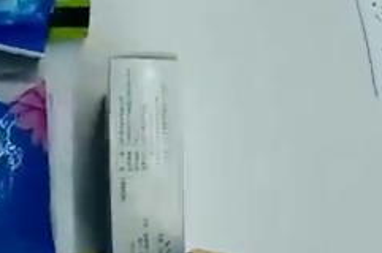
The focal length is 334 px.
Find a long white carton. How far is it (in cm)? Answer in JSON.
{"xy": [146, 193], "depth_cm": 11.9}
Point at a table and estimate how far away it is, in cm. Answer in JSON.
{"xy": [300, 114], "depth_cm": 20.5}
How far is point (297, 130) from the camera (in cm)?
20.2
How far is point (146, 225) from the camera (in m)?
0.12
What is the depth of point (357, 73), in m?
0.22
